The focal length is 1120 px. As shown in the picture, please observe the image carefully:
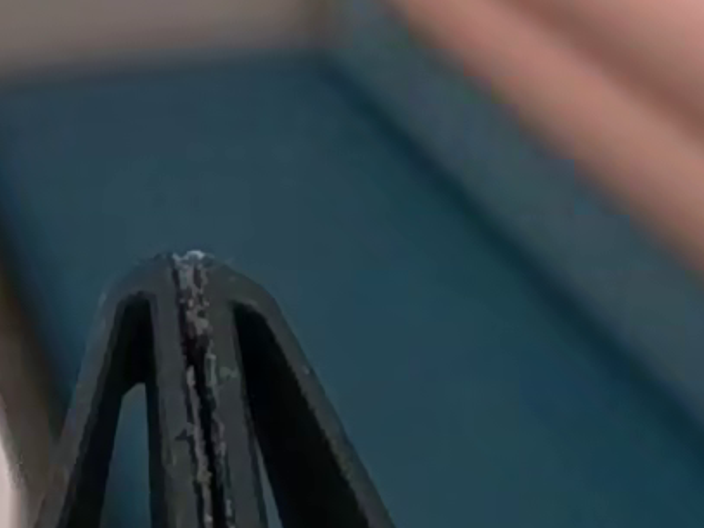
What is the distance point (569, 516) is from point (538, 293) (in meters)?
0.29

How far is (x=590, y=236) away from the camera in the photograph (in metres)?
1.16

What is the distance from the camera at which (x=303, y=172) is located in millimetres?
1304

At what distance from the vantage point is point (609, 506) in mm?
936

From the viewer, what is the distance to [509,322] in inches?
43.78

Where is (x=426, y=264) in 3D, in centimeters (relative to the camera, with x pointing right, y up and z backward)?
(6.6, -0.1, -117.8)

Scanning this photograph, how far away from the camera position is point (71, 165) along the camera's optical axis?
4.186ft

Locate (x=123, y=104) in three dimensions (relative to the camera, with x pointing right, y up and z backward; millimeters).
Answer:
(-290, 202, -1397)

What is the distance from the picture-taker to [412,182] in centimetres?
130.1

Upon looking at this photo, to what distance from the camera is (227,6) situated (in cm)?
160.3

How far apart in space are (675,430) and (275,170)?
0.52 meters

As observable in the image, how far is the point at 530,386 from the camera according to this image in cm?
104.1

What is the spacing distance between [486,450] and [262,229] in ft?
1.19

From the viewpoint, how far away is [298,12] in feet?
5.45

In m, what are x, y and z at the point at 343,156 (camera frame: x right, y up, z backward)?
(-0.018, 0.123, -1.332)
